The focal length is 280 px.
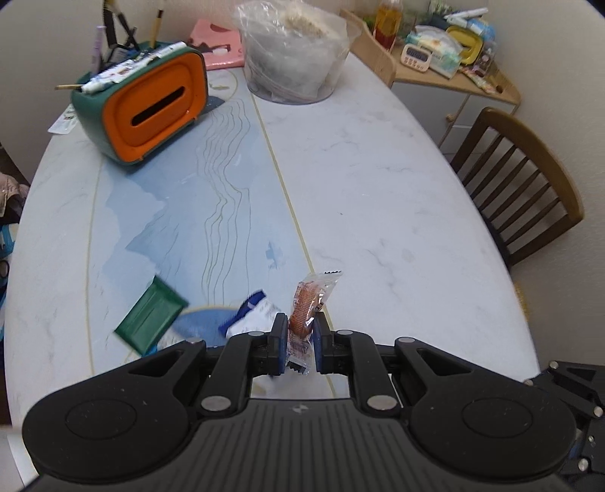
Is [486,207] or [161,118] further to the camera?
[486,207]

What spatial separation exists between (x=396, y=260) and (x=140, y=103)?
1.316ft

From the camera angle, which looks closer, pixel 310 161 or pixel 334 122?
pixel 310 161

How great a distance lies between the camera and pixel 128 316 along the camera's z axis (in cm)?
26.8

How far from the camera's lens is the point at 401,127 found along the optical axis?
0.482 metres

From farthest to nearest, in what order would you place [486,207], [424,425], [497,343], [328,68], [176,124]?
[486,207] → [328,68] → [176,124] → [497,343] → [424,425]

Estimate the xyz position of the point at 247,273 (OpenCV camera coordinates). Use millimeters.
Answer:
(-60, 24, 320)

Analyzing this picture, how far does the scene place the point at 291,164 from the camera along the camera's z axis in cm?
40.3

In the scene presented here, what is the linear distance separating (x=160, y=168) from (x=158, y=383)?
0.392m

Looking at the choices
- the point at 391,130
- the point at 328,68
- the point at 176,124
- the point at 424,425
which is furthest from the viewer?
the point at 391,130

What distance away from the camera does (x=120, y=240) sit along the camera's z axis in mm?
318

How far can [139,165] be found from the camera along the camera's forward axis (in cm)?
37.6

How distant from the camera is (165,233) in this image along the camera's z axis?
33.1cm

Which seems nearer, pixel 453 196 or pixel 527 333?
pixel 527 333

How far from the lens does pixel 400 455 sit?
0.141ft

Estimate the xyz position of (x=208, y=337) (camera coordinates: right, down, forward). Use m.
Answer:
(-0.097, 0.091, 0.282)

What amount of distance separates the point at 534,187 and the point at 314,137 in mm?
758

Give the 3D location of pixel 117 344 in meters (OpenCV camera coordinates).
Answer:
(-0.207, 0.104, 0.261)

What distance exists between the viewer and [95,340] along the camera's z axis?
257 millimetres

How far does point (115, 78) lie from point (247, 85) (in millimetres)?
297

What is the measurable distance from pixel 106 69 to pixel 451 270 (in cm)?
57.4

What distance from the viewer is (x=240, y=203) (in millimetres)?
362

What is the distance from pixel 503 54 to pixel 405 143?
2.582 ft
